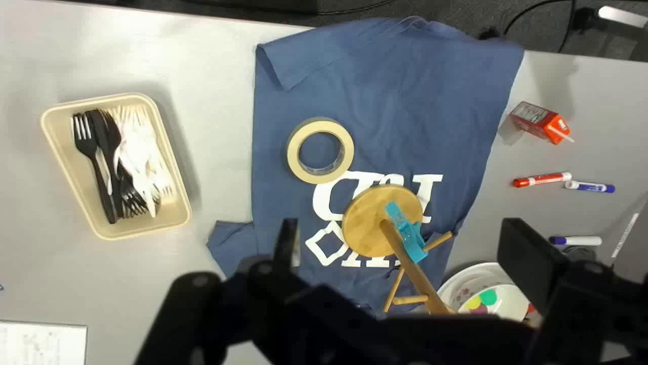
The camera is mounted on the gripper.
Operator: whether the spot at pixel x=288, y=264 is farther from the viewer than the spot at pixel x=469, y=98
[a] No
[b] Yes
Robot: [a]
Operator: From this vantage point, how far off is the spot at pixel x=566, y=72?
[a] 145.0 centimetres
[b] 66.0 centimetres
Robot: [b]
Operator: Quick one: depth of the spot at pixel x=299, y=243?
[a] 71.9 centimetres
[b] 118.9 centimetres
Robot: [a]
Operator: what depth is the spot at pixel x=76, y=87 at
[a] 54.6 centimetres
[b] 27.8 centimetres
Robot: [a]
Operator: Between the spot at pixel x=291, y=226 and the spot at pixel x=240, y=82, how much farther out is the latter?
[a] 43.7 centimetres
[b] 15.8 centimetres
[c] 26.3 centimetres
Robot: [a]
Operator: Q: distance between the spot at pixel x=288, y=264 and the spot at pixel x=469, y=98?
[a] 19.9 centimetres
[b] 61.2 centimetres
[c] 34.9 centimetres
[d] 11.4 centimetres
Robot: [b]
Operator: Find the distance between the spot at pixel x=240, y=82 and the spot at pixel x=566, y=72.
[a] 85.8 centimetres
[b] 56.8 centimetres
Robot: [b]
